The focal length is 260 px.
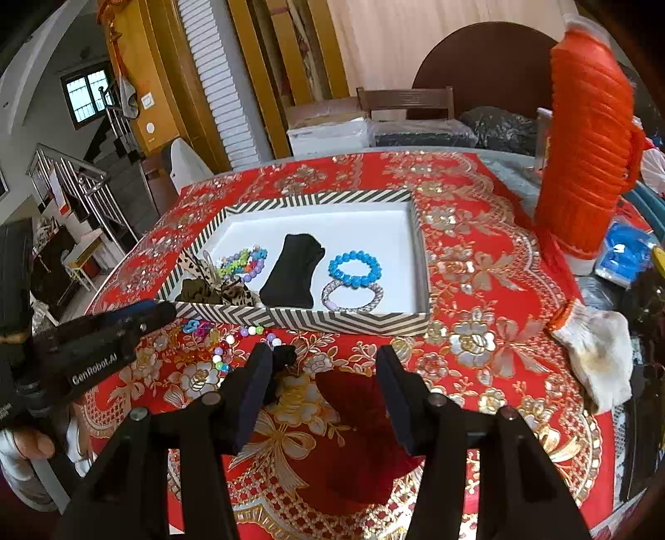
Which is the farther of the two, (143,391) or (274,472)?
(143,391)

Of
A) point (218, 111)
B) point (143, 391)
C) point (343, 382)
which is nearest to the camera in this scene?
point (343, 382)

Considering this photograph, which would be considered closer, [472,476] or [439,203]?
[472,476]

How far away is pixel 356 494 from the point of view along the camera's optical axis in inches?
5.47

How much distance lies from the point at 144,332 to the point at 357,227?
0.984ft

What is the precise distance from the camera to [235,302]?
287 mm

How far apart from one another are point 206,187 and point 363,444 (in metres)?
0.779

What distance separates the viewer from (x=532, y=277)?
0.233 meters

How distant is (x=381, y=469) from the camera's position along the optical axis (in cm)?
14.9

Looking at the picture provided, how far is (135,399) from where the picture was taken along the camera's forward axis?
0.225 metres

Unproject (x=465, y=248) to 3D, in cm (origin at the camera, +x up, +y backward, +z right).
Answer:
(4.7, -29.1, 18.8)

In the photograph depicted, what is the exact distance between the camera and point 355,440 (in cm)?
17.1

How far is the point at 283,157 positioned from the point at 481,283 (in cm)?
118.8

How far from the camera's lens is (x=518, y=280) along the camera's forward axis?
0.773 feet

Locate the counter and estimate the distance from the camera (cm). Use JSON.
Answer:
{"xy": [478, 345], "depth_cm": 20.1}

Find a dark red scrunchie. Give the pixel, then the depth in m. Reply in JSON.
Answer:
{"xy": [353, 391], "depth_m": 0.201}

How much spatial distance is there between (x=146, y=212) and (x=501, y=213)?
3122 millimetres

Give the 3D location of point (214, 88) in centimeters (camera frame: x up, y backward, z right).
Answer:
(97.5, -90.4, -52.9)

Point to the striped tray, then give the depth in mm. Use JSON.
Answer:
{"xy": [333, 320], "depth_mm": 226}

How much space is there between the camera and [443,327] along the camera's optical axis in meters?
0.225
